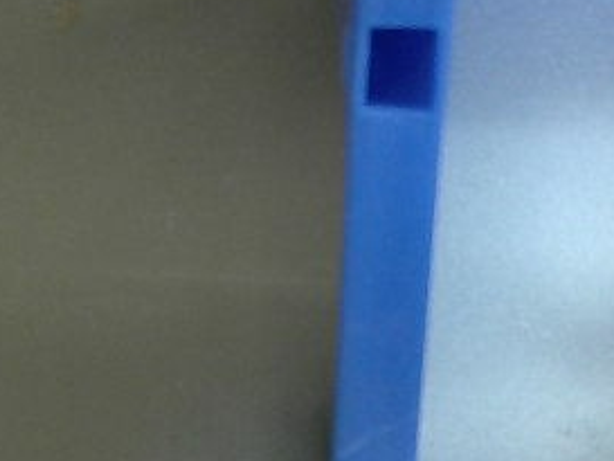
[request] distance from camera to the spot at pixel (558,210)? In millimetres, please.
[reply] 255 millimetres
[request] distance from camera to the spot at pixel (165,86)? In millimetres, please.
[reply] 264 millimetres
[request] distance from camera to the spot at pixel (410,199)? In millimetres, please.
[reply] 131 millimetres
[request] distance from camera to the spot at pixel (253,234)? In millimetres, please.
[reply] 275 millimetres
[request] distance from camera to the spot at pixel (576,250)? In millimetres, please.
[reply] 256 millimetres
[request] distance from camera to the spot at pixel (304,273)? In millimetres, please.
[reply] 277 millimetres
